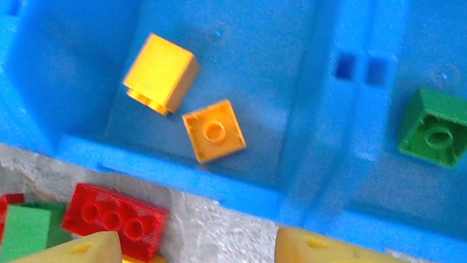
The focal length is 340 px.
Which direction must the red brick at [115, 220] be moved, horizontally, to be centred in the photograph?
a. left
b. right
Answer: b
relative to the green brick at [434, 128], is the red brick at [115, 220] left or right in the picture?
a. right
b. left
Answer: b
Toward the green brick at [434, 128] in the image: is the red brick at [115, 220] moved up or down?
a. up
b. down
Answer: a
